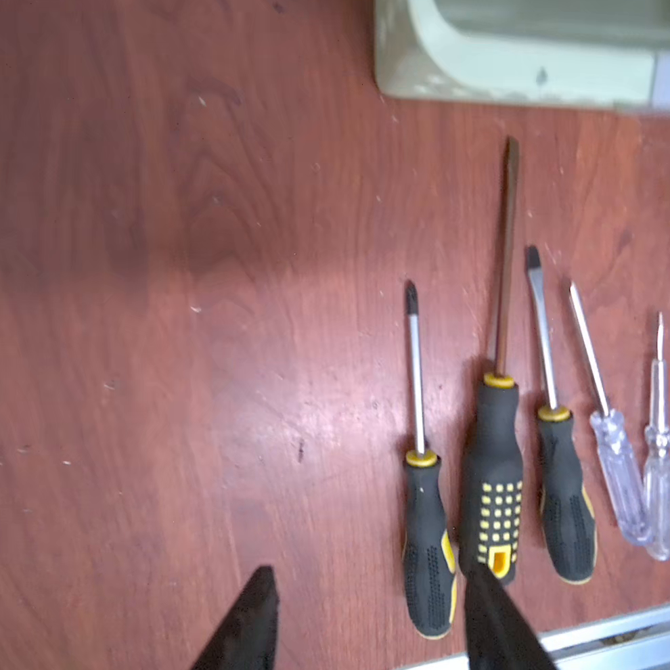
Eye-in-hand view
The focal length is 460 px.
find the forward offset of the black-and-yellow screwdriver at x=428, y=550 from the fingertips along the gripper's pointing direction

8.1 centimeters

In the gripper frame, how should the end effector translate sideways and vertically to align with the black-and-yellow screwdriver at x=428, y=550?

2.4 centimeters to the right / 9.9 centimeters down

